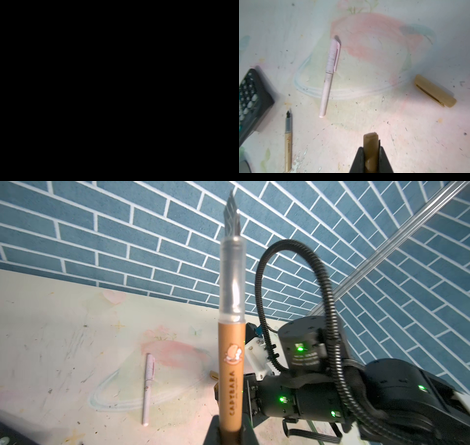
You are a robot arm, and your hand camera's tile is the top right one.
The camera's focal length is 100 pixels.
depth at the black calculator seen at <251, 104> (cm)	26.6
d_depth(the pink pen seen at <329, 76>, the spare gold-brown cap seen at <435, 90>) (cm)	7.4
the spot at <352, 42> depth (cm)	19.4
distance camera to the spot at <329, 87> (cm)	20.4
the spot at <447, 157> depth value (cm)	12.1
distance the black calculator seen at <251, 104> to the spot at <333, 50> (cm)	22.4
